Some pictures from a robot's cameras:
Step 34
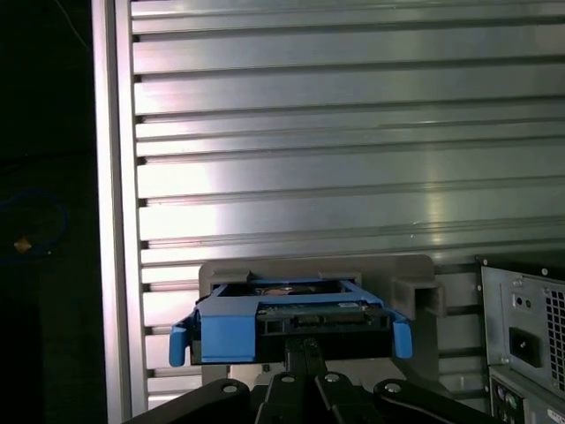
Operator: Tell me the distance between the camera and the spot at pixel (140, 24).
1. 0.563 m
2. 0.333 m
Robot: 2. 0.333 m
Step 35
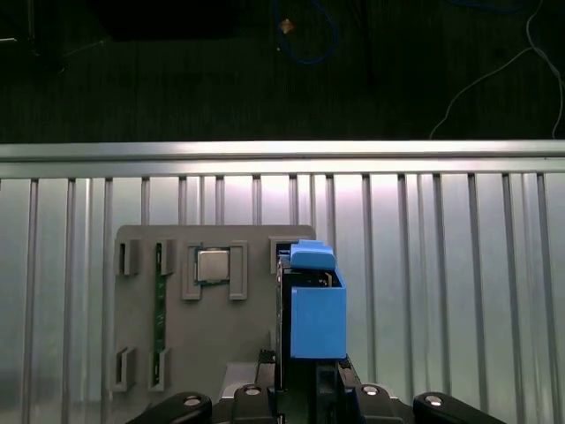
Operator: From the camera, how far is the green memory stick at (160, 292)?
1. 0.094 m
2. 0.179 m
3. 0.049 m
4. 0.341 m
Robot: 4. 0.341 m
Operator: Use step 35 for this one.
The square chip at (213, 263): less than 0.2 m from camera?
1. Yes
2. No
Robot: 2. No
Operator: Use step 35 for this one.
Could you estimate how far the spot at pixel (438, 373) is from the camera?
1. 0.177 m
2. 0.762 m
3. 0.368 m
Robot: 3. 0.368 m
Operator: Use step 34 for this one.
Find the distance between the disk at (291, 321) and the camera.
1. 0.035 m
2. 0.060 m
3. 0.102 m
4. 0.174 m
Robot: 4. 0.174 m
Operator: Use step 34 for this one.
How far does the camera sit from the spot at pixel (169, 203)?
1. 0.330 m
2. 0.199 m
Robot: 1. 0.330 m
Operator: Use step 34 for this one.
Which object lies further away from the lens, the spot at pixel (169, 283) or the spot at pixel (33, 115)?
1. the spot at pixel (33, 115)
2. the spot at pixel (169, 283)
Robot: 1. the spot at pixel (33, 115)
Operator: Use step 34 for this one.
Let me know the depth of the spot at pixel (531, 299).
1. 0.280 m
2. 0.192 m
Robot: 1. 0.280 m
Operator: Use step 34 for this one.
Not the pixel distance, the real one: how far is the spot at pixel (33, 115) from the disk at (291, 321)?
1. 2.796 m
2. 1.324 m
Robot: 2. 1.324 m
